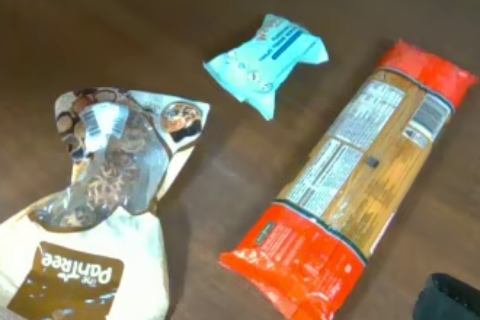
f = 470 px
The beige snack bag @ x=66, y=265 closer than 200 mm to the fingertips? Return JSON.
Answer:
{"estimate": false}
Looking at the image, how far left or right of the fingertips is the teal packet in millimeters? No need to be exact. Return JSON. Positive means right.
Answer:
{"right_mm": 57}
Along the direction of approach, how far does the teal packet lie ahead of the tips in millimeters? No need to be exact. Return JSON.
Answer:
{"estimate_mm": 350}
